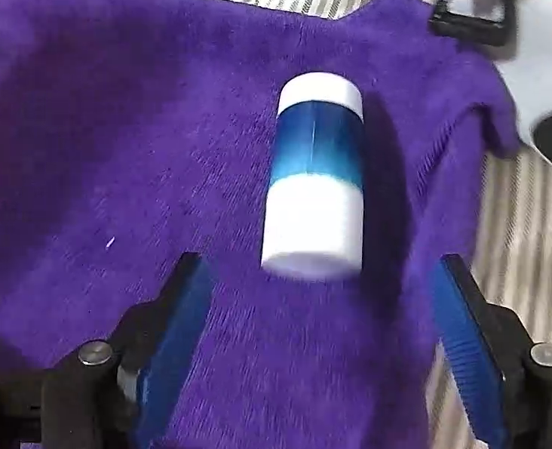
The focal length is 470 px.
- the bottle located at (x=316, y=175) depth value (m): 0.161
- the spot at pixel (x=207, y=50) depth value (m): 0.219
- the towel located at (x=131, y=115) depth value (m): 0.223
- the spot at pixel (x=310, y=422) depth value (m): 0.161
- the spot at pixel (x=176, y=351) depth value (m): 0.092
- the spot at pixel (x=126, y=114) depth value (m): 0.224
